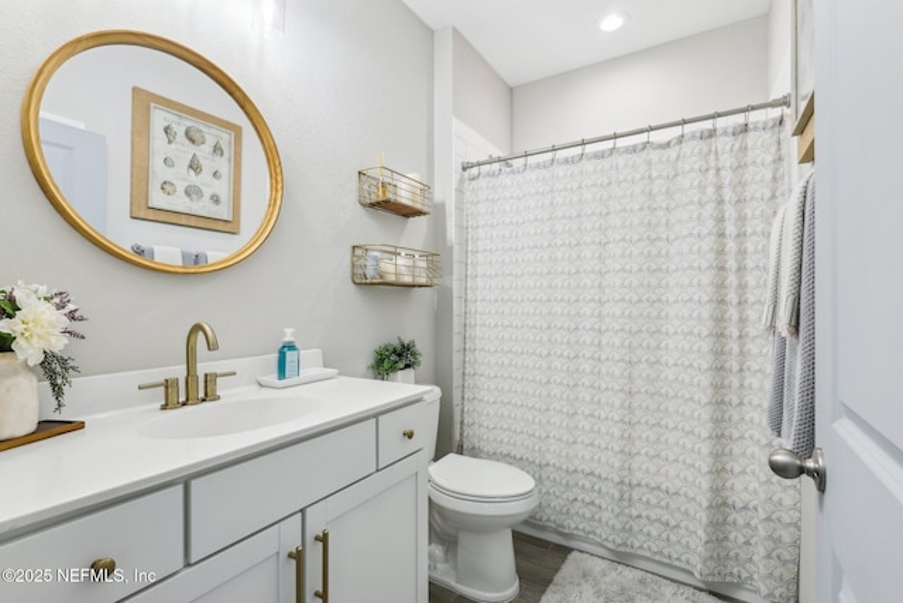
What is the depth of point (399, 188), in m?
1.911
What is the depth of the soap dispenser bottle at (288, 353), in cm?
143.0
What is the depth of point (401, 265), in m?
1.858
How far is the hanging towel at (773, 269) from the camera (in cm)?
109.3
